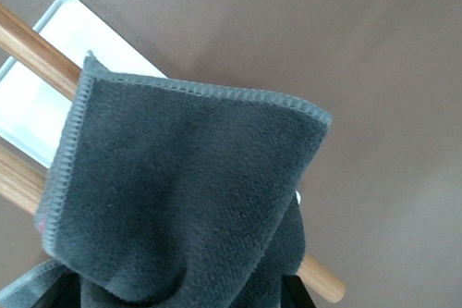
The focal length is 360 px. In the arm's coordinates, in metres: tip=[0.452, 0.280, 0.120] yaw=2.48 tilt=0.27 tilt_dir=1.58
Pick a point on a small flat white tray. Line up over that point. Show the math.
Small flat white tray: pixel (17, 99)
Going straight down, the gripper lands at: (181, 283)
Error right in the image ~ -0.100 m
Error up in the image ~ 0.069 m
Image right, in the arm's axes = (cos(yaw), sin(yaw)) = (cos(2.48), sin(2.48)) = (-0.789, 0.614)
Image up, in the arm's axes = (-sin(yaw), cos(yaw)) = (-0.614, -0.789)
Move = error right * image right + error up * image up = -0.100 * (-0.789, 0.614) + 0.069 * (-0.614, -0.789) = (0.037, -0.116) m
New position = tip + move = (0.452, 0.280) + (0.037, -0.116) = (0.489, 0.164) m
Distance to move = sqrt(0.037**2 + (-0.116)**2) = 0.122 m
Lined up already (within 0.02 m)? 0.122 >= 0.02, so no
